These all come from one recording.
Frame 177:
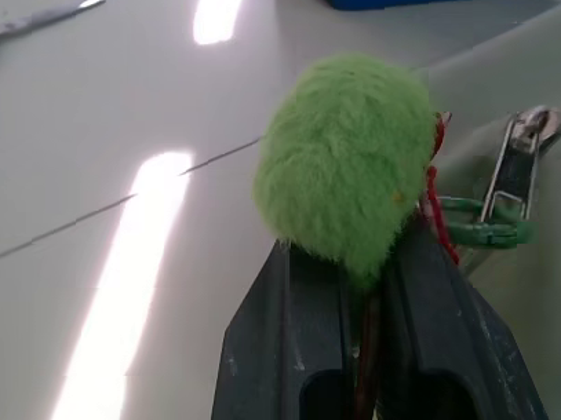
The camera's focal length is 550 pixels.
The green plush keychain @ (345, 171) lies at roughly 7.0cm from the camera.
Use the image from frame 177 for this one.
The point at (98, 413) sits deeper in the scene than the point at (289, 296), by 15.2cm.
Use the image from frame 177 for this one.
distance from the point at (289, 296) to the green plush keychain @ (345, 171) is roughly 1.7cm
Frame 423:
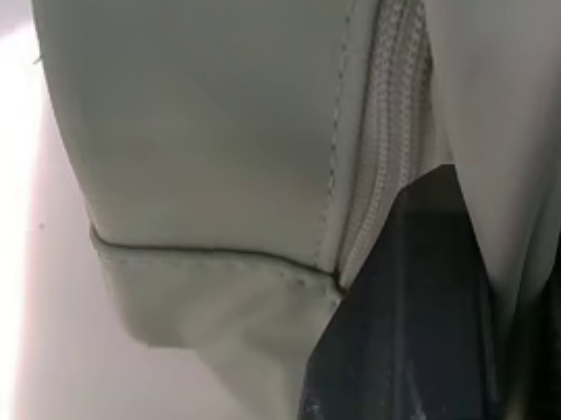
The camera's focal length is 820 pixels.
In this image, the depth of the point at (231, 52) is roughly 10.8cm.
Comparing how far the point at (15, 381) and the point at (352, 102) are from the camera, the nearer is the point at (352, 102).
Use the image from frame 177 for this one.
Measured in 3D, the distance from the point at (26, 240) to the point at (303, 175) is 24.0cm.
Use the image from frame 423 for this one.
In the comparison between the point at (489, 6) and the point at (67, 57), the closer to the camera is the point at (489, 6).
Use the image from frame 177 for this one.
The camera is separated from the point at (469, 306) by 6.8cm.
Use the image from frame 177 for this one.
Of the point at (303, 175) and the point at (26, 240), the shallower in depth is the point at (303, 175).
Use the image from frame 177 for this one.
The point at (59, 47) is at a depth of 39.6cm.
